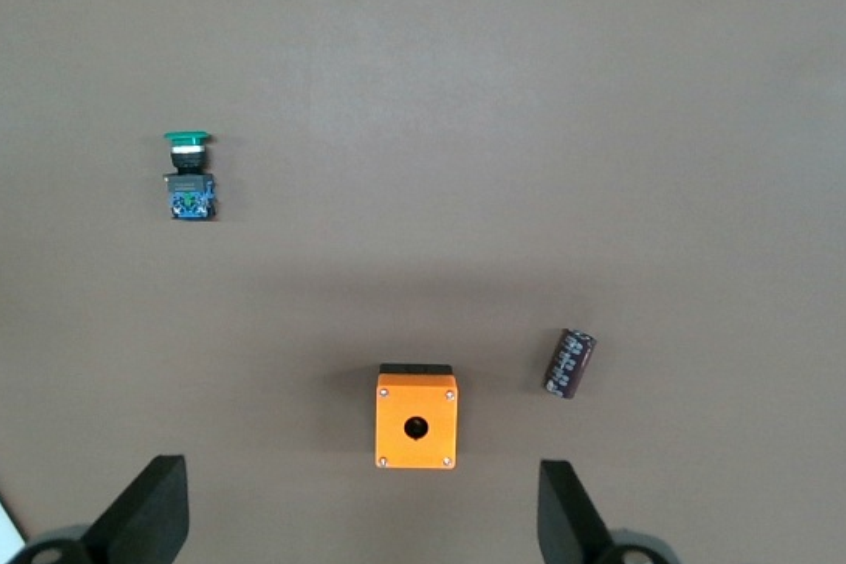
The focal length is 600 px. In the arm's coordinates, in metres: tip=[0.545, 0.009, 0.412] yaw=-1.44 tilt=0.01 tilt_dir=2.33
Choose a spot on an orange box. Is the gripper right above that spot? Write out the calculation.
Orange box: at (416, 394)
Spot straight below the gripper: (395, 266)
Offset right in the image ≈ 0.018 m
Offset up in the image ≈ -0.107 m
Image right, in the arm's axes = (cos(yaw), sin(yaw)) = (cos(-1.44), sin(-1.44)) = (0.130, -0.991)
Image up, in the arm's axes = (-sin(yaw), cos(yaw)) = (0.991, 0.130)
Move = offset right × image right + offset up × image up = 0.018 × (0.130, -0.991) + (-0.107) × (0.991, 0.130) = (-0.104, -0.032) m
Goal = tip + move = (0.545, 0.009) + (-0.104, -0.032) = (0.441, -0.023) m
Length of the move = √((-0.104)² + (-0.032)²) = 0.109 m
Lined up (within 0.02 m)? 0.109 ≥ 0.02, so no
